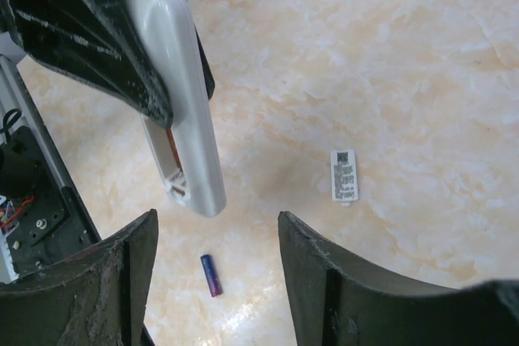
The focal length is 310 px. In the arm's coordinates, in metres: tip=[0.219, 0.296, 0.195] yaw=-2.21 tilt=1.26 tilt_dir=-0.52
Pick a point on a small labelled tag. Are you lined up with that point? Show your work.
Small labelled tag: at (343, 165)
Where the gripper would land if lowered vertically: (280, 258)
Error right in the picture ≈ 0.071 m
Error up in the picture ≈ 0.089 m
Picture right, in the arm's axes = (cos(yaw), sin(yaw)) = (cos(-2.21), sin(-2.21)) = (-0.597, -0.803)
Picture up, in the arm's axes = (-sin(yaw), cos(yaw)) = (0.803, -0.597)
Move = error right × picture right + error up × picture up = 0.071 × (-0.597, -0.803) + 0.089 × (0.803, -0.597) = (0.029, -0.110) m
Target = tip + move = (0.219, 0.296) + (0.029, -0.110) = (0.248, 0.186) m
Distance to move = √(0.029² + (-0.110)²) = 0.114 m
Lined up (within 0.02 m)? 0.114 ≥ 0.02, so no
